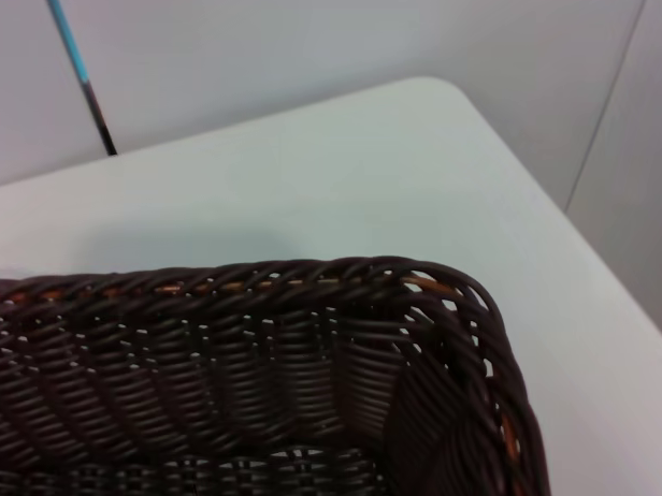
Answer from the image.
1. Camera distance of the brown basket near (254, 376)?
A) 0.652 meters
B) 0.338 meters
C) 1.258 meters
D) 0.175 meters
B) 0.338 meters
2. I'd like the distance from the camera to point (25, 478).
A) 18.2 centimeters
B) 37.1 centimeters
B) 37.1 centimeters
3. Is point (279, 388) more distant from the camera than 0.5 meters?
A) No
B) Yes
A) No
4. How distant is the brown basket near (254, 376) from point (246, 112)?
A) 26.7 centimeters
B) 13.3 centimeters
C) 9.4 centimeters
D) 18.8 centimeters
A) 26.7 centimeters
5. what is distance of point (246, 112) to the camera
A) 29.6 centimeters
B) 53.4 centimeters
B) 53.4 centimeters
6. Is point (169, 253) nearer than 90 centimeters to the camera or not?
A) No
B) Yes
B) Yes
